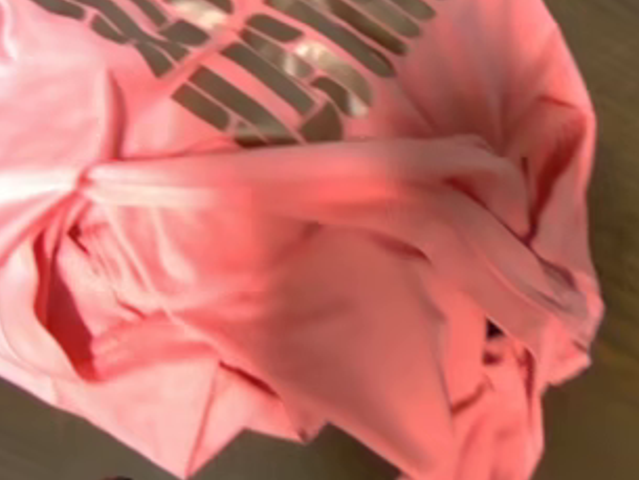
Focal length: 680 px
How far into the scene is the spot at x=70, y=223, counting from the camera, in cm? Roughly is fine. Around 28 cm
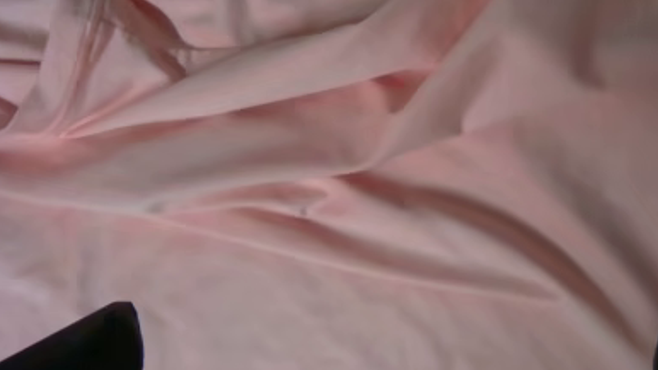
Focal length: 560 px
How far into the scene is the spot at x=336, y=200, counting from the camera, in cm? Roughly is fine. Around 26 cm
